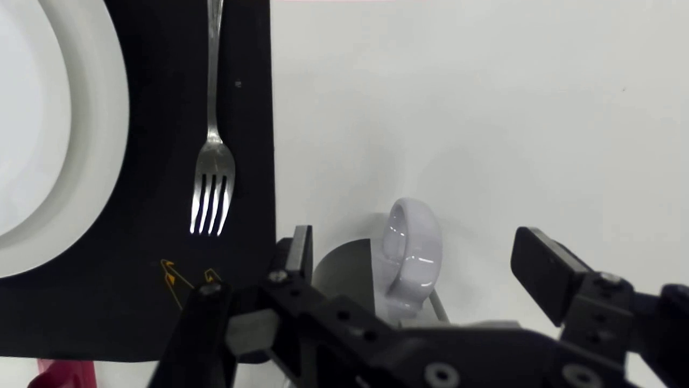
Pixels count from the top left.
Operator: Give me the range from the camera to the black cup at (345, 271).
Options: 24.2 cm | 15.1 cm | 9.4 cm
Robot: 24.2 cm
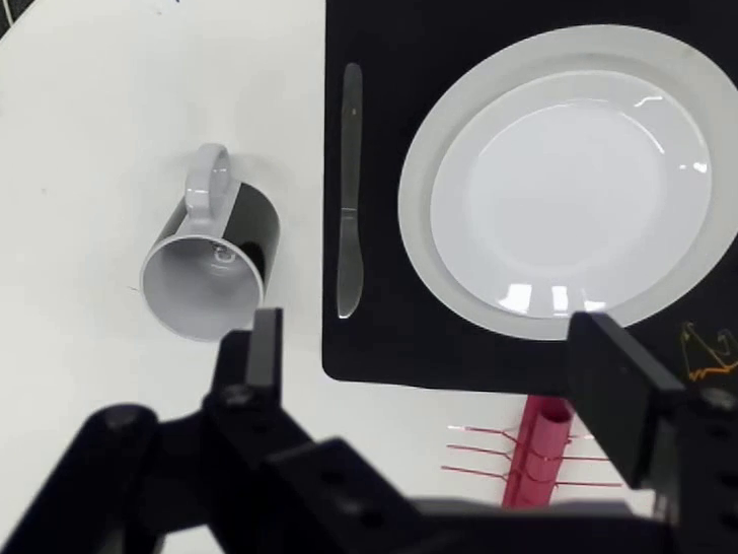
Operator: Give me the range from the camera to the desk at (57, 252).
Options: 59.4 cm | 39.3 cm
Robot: 59.4 cm
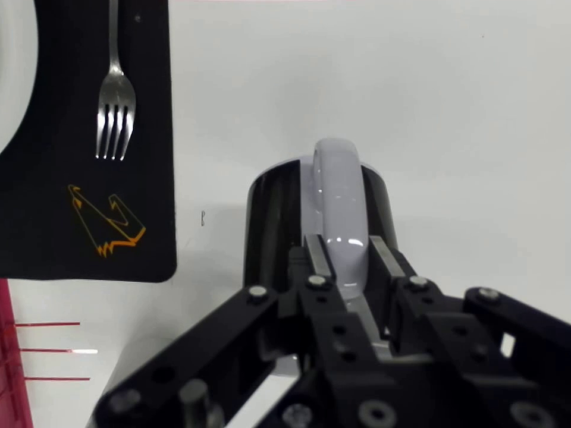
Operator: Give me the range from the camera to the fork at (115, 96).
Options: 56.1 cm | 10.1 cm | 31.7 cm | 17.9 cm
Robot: 31.7 cm
